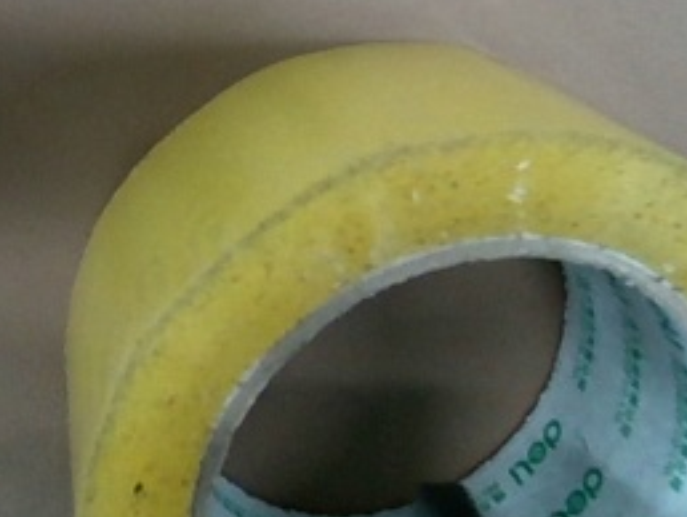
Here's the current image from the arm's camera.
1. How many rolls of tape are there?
There is one roll of tape.
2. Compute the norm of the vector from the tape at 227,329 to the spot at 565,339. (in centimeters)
8.9
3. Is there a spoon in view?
No, there is no spoon in view.
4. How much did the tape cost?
Can't tell from the photo.
